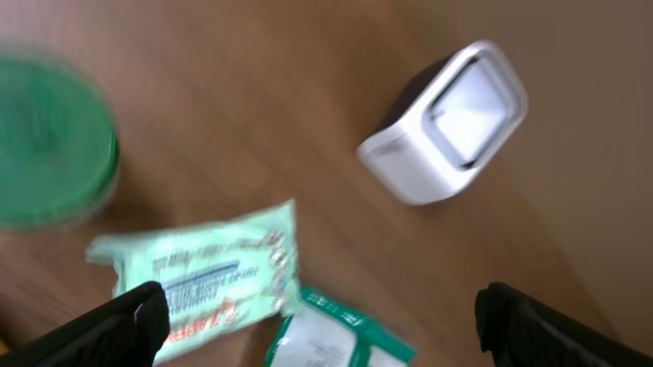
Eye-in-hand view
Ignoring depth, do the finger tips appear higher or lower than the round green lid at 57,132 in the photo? lower
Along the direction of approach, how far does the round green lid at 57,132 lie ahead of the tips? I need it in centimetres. 5.0
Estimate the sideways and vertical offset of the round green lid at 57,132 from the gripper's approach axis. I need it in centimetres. left by 10.2 and up by 3.5
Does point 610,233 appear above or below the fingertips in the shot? above
